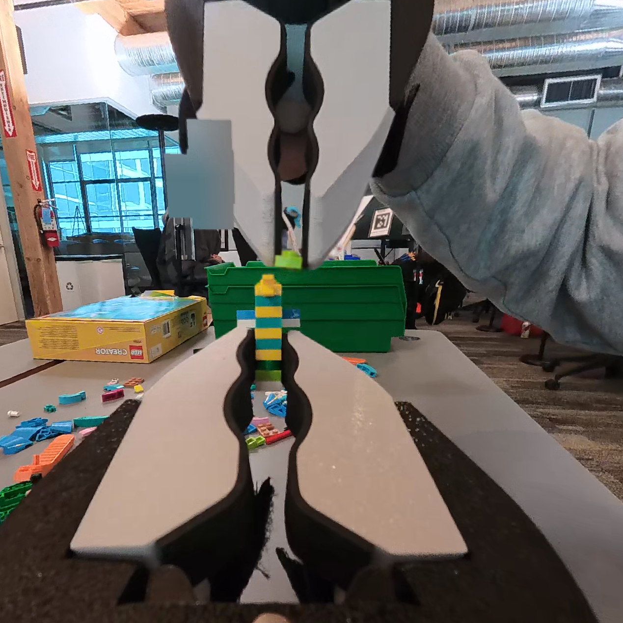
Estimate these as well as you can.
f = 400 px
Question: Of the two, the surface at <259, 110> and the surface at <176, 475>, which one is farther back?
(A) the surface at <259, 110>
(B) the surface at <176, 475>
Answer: A

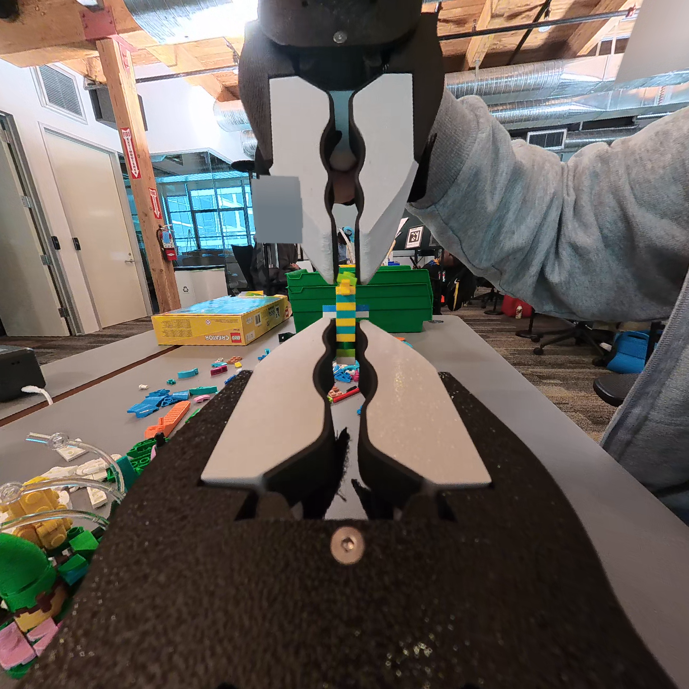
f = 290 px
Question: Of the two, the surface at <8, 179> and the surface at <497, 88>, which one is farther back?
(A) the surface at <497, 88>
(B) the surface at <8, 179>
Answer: A

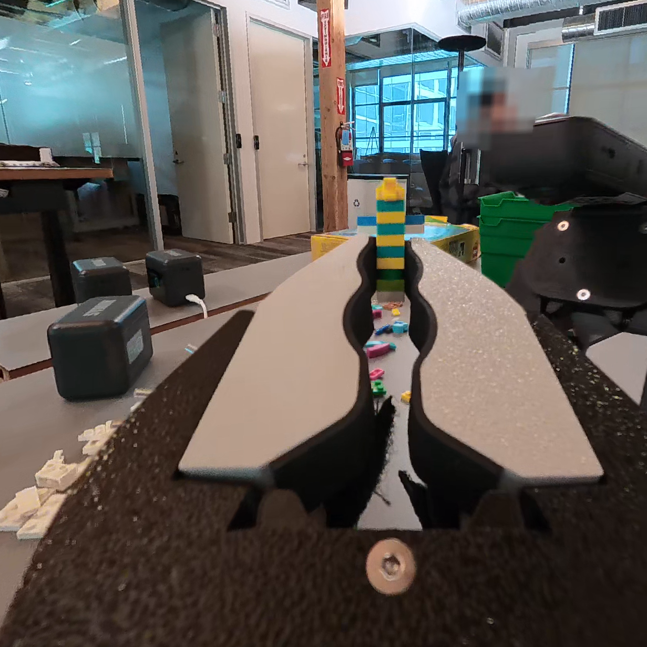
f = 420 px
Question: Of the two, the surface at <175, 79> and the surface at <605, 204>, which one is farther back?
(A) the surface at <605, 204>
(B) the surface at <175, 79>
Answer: B

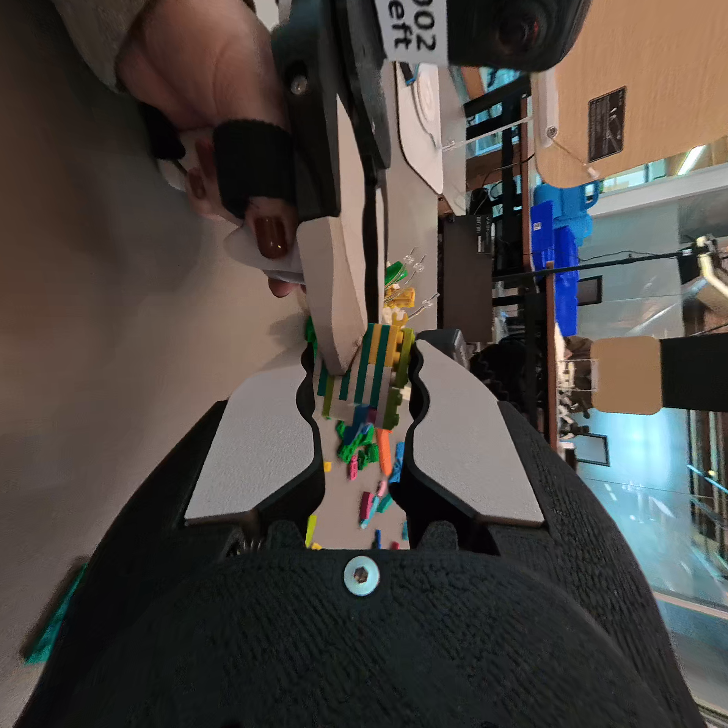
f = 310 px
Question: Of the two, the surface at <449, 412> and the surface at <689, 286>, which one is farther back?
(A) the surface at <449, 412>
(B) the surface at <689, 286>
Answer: B

